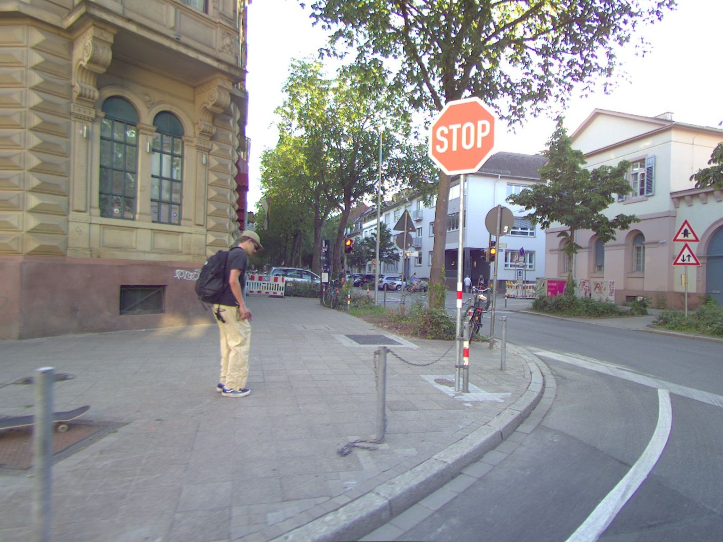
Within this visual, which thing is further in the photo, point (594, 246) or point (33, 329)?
point (594, 246)

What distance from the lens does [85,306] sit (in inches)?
323

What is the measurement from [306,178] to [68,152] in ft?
69.9

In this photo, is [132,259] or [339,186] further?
[339,186]

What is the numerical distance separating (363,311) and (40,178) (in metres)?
8.28

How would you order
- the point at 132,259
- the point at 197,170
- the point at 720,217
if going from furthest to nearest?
the point at 720,217 → the point at 197,170 → the point at 132,259

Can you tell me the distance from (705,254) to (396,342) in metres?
19.1

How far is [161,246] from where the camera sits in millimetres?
9306

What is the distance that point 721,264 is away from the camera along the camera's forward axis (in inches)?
740

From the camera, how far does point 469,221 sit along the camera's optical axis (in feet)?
133

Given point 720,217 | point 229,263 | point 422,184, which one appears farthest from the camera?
point 422,184

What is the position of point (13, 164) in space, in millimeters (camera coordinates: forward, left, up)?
(7561, 5615, 1660)

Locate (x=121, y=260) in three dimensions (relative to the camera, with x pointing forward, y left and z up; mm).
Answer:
(8655, 4495, 180)

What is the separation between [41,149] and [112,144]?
1.17 metres

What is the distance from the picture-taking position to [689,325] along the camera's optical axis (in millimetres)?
13085

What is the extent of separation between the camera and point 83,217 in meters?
8.20

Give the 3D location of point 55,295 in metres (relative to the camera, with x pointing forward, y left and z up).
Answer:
(7.89, 5.19, -0.40)

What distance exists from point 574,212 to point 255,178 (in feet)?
129

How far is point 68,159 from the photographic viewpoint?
803 centimetres

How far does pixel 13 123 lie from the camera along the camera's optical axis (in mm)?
7570

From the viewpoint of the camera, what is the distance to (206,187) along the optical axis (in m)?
9.95

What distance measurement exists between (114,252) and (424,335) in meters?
6.10

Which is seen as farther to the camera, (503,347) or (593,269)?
(593,269)
